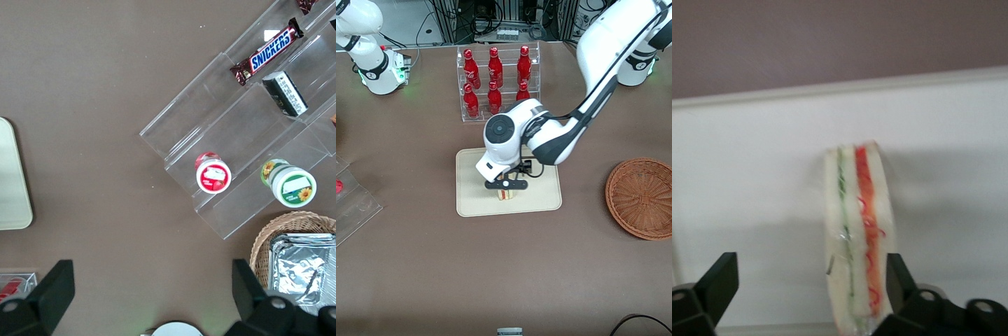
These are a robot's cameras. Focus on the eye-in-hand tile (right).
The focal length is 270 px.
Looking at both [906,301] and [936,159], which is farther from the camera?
[936,159]

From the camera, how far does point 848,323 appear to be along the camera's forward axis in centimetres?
20.8

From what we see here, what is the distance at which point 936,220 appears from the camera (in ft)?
0.871

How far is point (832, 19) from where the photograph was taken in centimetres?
23.3

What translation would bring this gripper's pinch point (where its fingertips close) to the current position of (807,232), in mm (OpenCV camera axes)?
(-17, 10, 109)

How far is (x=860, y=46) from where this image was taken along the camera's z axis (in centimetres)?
23.6

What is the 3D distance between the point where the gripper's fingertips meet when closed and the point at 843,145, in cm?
11.8

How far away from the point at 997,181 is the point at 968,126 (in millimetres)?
61

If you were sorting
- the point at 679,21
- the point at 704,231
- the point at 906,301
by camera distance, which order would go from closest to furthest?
1. the point at 906,301
2. the point at 679,21
3. the point at 704,231

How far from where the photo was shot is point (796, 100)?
9.65 inches

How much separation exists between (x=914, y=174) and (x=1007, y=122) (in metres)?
0.094

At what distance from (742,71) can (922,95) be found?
16.3cm

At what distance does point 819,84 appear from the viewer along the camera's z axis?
244 mm

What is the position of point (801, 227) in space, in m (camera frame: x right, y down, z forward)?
(-0.038, 0.060, 0.270)

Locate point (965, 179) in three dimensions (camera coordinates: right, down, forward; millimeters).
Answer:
(118, 11, 256)

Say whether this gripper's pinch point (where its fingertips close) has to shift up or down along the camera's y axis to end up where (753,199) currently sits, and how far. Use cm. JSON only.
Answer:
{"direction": "up", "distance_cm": 2.4}

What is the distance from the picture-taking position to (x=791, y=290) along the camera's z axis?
0.285 metres

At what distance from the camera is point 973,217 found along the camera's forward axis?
0.866 ft

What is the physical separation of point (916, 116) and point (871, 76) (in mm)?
54

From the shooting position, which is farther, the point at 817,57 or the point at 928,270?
the point at 928,270

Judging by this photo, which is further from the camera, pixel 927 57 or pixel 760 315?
pixel 760 315

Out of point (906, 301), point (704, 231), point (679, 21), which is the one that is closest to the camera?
point (906, 301)

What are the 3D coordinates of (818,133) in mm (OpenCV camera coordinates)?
(-20, -32, 251)

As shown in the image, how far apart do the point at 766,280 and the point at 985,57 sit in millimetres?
299

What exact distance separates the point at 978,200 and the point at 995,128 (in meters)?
0.069

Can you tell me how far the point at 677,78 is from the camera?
9.68 inches

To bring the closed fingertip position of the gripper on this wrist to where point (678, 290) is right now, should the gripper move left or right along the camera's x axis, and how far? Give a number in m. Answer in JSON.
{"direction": "left", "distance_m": 0.051}
